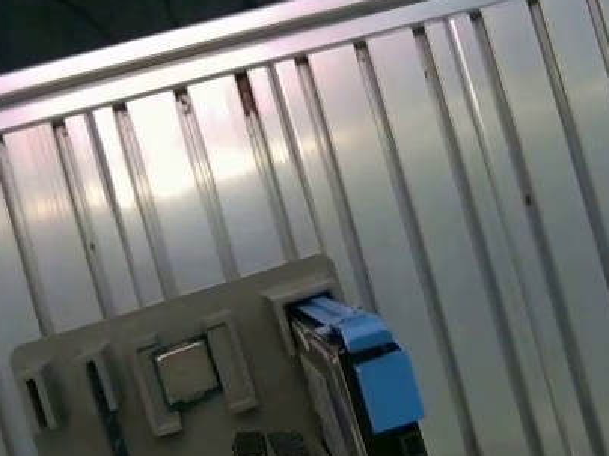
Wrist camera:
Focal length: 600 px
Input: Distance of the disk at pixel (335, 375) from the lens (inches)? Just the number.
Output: 9.3
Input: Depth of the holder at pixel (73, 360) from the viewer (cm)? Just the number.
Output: 36.2
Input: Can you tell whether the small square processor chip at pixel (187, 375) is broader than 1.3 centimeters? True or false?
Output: true
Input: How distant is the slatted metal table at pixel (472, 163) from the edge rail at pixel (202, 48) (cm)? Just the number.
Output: 18.9
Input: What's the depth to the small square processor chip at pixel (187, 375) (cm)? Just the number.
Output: 35.6
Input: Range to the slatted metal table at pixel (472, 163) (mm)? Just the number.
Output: 386
